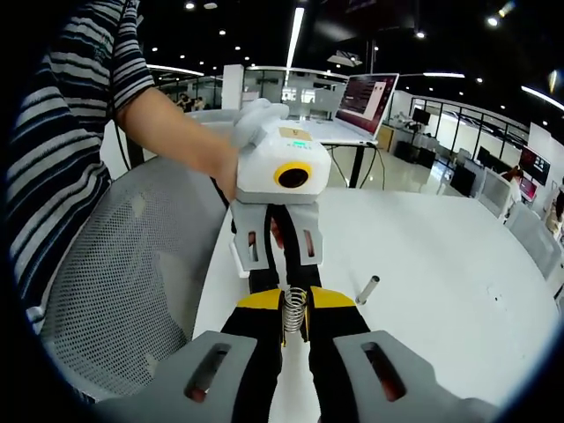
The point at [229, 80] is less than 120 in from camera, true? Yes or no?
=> no
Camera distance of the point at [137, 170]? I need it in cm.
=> around 20.6 cm
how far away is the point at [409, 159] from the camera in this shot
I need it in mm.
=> around 4002 mm
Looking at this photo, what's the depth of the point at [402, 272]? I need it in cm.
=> around 28.3 cm
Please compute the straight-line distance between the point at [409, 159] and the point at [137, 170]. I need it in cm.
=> around 519.3 cm
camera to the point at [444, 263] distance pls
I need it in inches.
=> around 11.5 in
